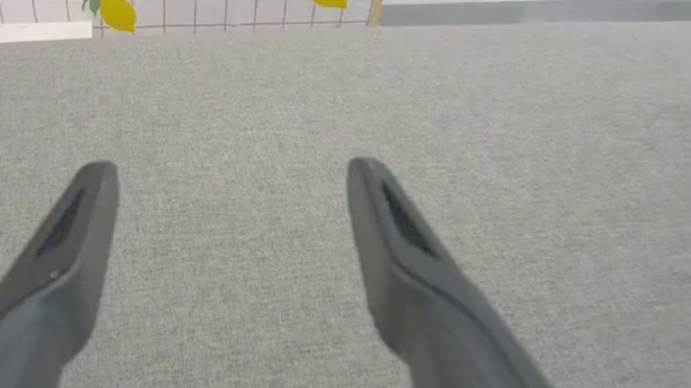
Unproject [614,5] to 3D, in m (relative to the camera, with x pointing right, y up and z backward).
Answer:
(0.581, 0.418, -1.395)

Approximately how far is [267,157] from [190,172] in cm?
3.9

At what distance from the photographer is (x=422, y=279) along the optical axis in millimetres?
84

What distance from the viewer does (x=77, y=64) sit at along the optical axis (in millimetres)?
334

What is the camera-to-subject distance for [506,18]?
1309 mm

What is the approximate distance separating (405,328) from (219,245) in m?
0.16

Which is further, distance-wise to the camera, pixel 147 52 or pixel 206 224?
pixel 147 52

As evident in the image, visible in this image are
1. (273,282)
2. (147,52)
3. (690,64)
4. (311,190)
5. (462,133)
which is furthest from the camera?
(690,64)

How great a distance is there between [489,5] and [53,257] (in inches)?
51.75

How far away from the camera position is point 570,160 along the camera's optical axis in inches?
12.87

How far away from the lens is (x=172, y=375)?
0.19 metres

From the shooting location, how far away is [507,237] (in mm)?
273

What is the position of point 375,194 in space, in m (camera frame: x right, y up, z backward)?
(0.005, 0.000, -0.100)

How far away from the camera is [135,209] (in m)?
0.24

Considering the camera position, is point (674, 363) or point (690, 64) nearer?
point (674, 363)

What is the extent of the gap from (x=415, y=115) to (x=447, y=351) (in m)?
0.27

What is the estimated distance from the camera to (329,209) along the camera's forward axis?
26.5 centimetres
